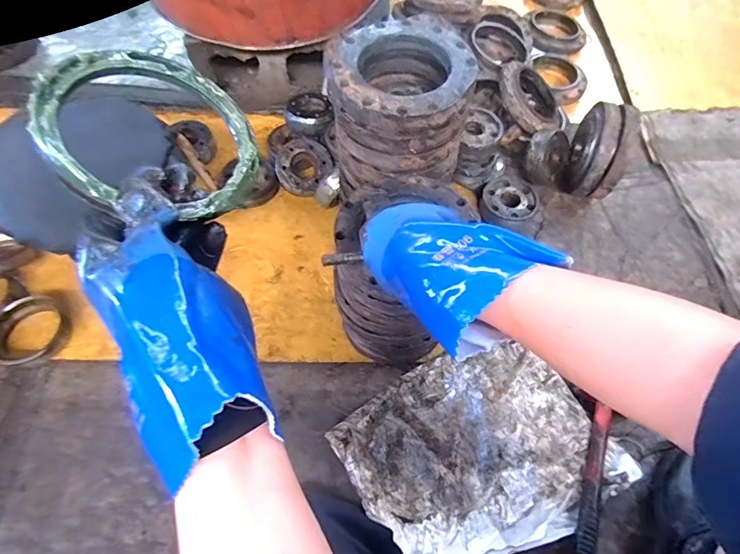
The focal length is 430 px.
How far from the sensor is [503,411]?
735 mm

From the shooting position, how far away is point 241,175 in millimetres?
359

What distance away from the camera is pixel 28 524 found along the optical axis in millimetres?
663

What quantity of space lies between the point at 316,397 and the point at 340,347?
4.01 inches

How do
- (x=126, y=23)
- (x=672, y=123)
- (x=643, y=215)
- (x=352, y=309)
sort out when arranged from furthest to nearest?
1. (x=126, y=23)
2. (x=672, y=123)
3. (x=643, y=215)
4. (x=352, y=309)

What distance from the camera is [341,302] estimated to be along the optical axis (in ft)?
2.223

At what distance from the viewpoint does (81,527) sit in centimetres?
68.5

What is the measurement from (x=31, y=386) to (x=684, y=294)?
4.093 feet

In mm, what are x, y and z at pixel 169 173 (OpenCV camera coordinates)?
(-154, -80, 333)

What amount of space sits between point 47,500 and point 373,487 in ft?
1.689

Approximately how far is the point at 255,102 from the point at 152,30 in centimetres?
39.8

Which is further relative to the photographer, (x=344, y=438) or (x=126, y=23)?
(x=126, y=23)

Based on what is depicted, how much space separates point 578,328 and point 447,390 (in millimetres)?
529

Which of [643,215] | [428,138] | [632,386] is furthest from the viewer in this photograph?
[643,215]

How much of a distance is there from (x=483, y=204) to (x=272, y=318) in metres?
0.516

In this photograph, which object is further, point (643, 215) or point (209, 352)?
point (643, 215)

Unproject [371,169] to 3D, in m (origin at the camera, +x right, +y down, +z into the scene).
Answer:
(0.002, -0.163, 0.660)

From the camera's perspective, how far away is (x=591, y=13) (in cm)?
134.2

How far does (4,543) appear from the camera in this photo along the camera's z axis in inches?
25.59

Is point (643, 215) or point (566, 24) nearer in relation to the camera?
point (643, 215)

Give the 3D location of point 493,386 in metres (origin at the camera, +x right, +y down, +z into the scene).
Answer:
(0.215, 0.190, 0.755)

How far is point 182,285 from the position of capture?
0.252 metres

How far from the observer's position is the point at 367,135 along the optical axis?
23.66 inches
